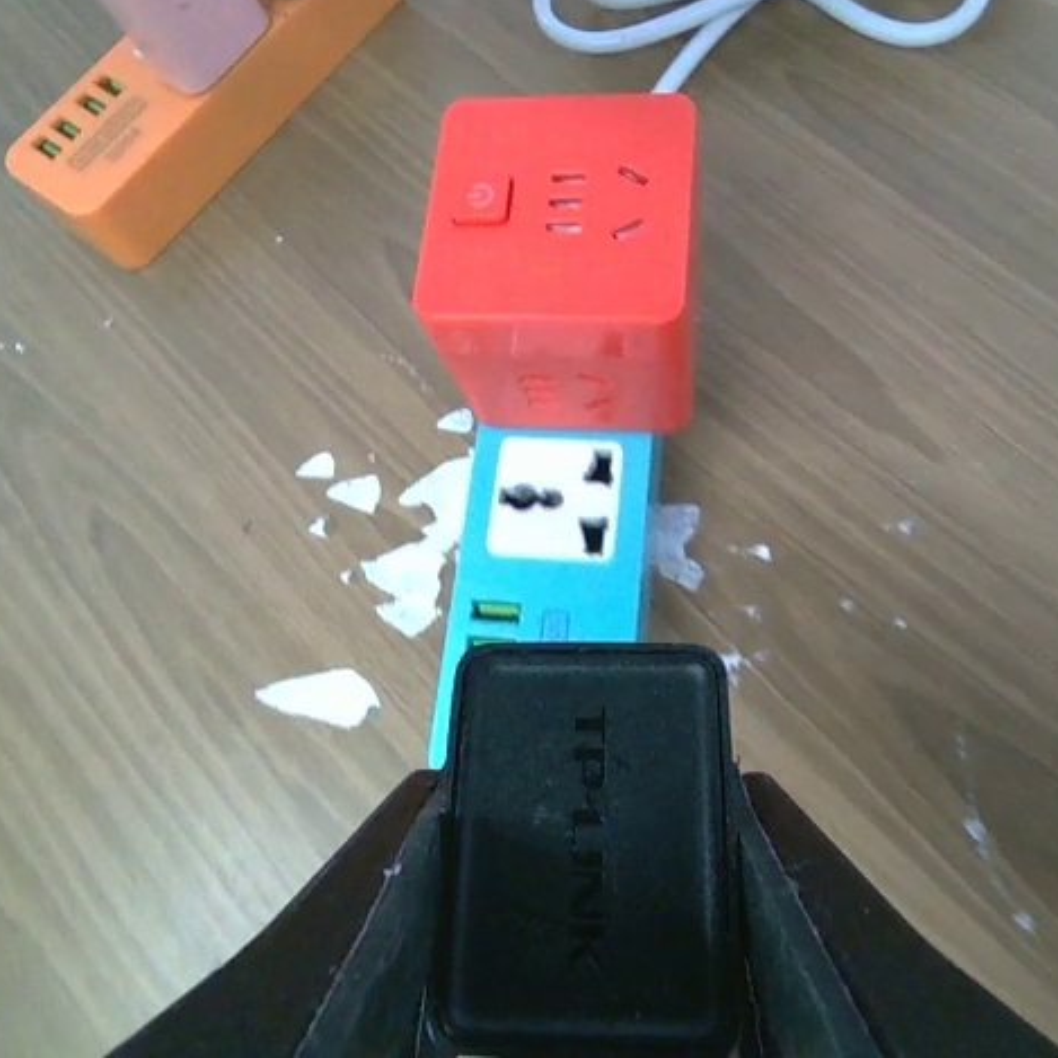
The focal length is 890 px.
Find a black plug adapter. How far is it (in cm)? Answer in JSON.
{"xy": [589, 923], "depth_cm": 7.8}
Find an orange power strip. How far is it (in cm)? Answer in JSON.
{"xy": [127, 156], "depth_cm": 29.7}
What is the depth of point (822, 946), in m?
0.062
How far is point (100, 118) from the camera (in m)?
0.304
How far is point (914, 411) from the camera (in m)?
0.264
